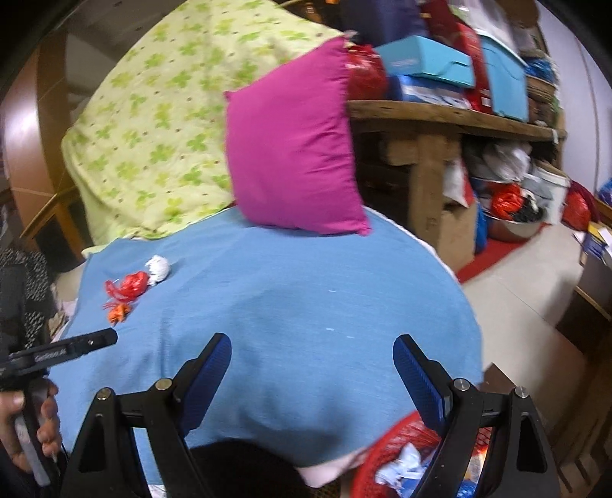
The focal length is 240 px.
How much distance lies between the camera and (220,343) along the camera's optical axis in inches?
4.13

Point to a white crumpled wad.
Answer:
(159, 268)

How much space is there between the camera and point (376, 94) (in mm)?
396

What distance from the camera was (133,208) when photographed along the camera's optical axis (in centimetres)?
79.3

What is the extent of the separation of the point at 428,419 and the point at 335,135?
382 millimetres

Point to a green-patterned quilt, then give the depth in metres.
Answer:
[153, 126], 0.779 metres

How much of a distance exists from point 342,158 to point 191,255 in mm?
418

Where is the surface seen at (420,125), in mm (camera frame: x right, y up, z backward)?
(259, 337, -428)

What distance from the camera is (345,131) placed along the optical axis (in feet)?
1.121

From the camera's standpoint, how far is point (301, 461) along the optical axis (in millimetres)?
189

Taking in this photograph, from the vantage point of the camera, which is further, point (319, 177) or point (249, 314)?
point (319, 177)

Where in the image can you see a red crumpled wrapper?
[130,285]

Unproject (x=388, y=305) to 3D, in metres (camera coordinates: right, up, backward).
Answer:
(0.106, -0.046, -0.300)

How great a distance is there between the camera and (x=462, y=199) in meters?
0.642

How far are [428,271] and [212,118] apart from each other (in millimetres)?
1056

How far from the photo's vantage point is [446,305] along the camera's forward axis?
28.8 centimetres

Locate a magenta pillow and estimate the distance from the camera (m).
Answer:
[295,149], 0.353 m

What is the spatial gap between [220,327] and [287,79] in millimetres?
430

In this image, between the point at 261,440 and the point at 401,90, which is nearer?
the point at 261,440

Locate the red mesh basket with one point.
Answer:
(386,452)

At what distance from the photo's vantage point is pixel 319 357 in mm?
259

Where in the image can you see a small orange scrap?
(118, 314)
